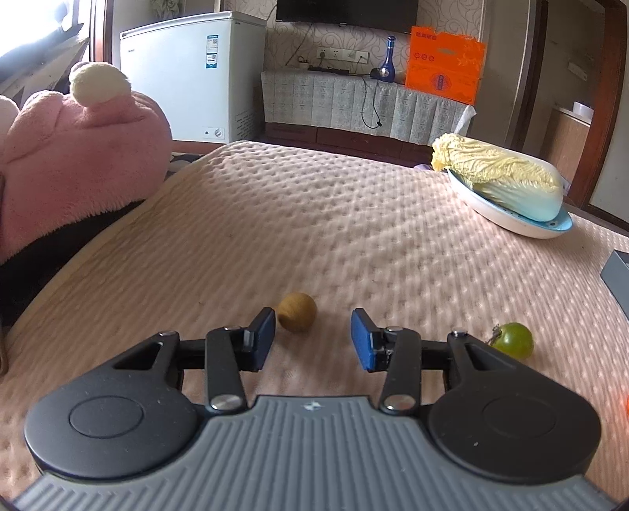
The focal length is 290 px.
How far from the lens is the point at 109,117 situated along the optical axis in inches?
7.71

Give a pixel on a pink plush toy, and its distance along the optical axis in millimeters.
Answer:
(74,157), 176 millimeters

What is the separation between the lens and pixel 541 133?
8.065 ft

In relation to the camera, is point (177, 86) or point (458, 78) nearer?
point (458, 78)

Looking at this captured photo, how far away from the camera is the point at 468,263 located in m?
0.24

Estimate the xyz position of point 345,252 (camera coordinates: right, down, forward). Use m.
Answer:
(0.026, 0.005, 0.239)

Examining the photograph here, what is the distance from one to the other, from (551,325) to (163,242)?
0.34m

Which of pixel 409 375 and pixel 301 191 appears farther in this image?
pixel 301 191

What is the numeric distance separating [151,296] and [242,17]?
1.67m

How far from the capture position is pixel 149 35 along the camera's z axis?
1.16m

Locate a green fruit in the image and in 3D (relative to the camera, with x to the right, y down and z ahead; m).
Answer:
(513, 340), at (0.128, 0.060, 0.150)

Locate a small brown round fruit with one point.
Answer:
(297, 317)

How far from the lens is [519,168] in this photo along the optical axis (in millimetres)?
295

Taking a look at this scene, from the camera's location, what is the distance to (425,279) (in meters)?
0.22

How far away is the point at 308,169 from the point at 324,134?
1366mm

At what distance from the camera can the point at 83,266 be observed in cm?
18.9

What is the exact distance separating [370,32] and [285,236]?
1.92m

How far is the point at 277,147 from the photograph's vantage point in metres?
0.44

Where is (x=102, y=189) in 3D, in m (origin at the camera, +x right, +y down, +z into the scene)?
(-0.179, -0.048, 0.198)

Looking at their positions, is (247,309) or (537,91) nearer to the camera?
(247,309)
